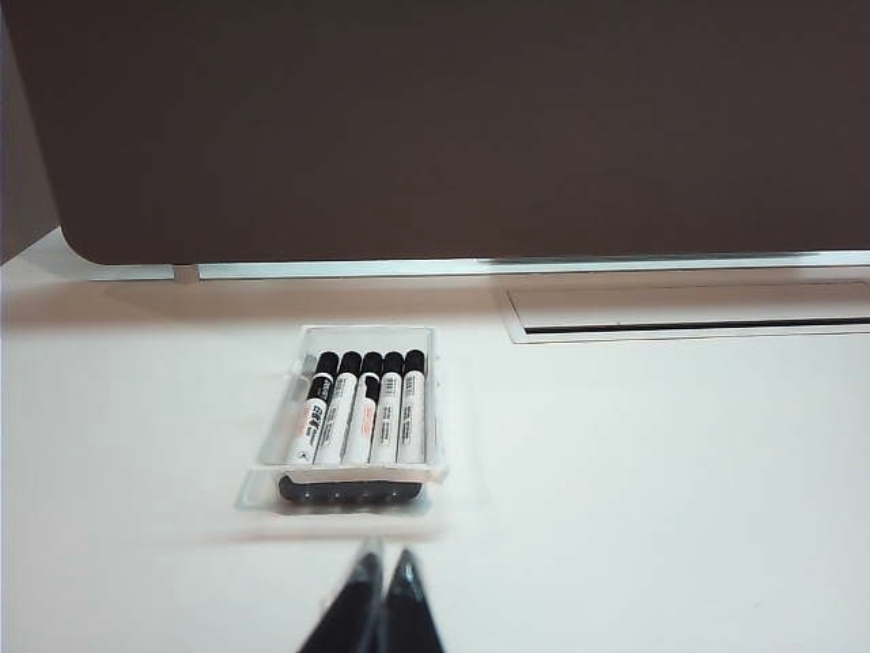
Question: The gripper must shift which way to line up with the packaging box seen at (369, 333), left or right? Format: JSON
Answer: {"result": "left"}

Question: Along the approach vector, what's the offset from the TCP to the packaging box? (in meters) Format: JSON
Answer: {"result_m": 0.360}

